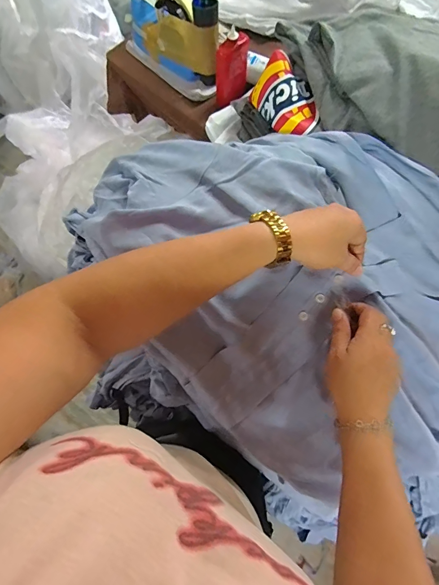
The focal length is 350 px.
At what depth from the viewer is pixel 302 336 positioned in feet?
1.334

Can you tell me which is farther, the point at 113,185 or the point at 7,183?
the point at 7,183

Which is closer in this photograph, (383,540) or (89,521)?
(89,521)

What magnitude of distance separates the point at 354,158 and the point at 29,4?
4.719 ft

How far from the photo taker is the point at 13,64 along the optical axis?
51.12 inches

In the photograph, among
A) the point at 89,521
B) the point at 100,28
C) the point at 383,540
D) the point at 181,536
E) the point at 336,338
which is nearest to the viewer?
the point at 89,521

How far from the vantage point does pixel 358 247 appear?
0.380 m

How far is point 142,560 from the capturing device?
0.188 metres

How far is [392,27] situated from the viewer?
0.483 meters

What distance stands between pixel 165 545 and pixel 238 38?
622 millimetres

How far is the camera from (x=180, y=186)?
1.340ft

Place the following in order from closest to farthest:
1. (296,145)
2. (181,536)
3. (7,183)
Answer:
(181,536) < (296,145) < (7,183)

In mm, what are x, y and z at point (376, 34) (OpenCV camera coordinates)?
(218, -359, 483)

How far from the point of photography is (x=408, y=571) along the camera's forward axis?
27.0cm

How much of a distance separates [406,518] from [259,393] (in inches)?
6.91

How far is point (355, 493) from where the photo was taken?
306 millimetres

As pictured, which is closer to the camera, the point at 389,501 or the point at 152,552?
the point at 152,552

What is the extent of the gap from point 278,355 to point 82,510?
0.877ft

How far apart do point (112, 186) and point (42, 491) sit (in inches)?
12.42

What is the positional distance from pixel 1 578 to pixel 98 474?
0.213ft

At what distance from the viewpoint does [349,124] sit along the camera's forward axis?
46.3 centimetres

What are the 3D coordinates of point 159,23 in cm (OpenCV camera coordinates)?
(-10.2, -45.7, 58.9)

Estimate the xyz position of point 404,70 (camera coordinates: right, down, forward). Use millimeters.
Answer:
(226, -273, 426)
